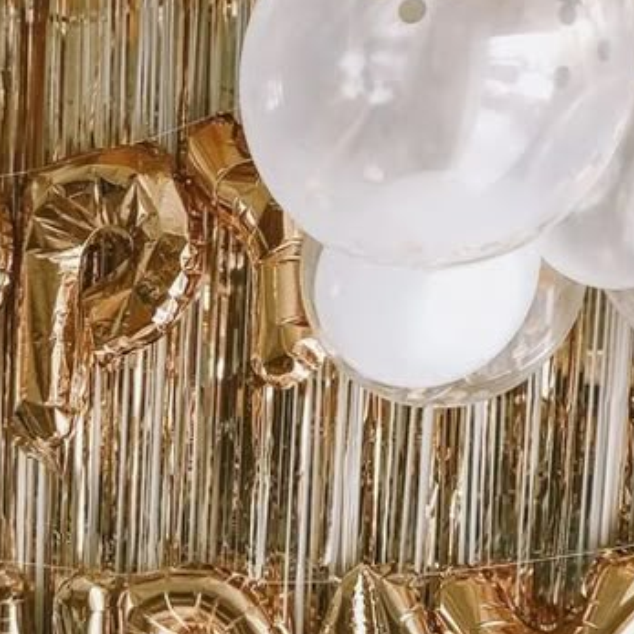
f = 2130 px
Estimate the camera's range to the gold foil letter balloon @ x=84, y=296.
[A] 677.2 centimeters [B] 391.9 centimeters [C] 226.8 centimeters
[C]
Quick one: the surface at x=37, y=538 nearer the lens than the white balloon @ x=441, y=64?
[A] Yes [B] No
[B]
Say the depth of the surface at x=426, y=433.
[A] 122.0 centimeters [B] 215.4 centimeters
[B]
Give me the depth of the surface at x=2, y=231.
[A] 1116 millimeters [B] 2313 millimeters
[B]
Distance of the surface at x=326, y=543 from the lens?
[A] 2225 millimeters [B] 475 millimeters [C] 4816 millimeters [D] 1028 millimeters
[A]
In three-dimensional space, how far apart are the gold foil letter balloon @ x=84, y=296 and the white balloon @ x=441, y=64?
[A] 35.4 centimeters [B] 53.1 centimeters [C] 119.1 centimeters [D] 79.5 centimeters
[D]
